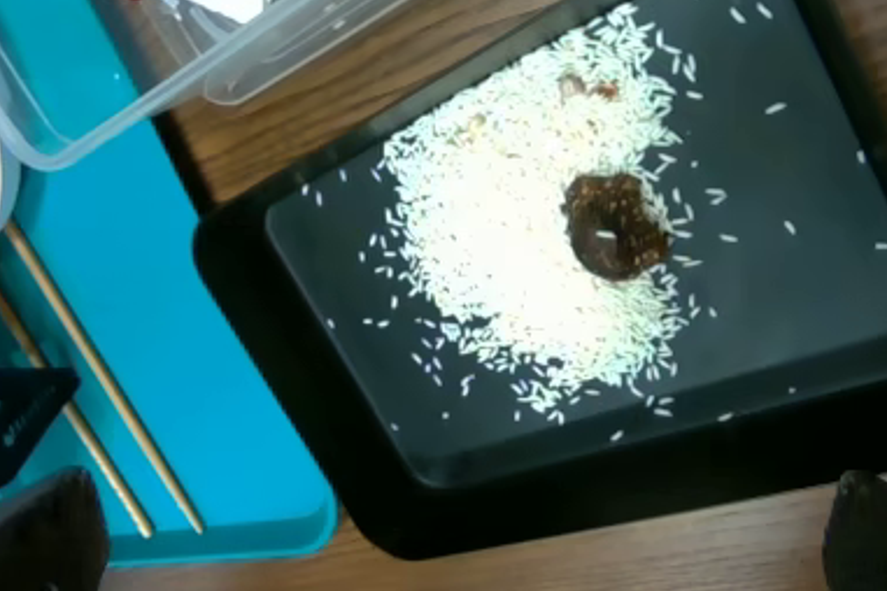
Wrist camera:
the teal tray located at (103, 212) from gripper fingertips:
0.371 m
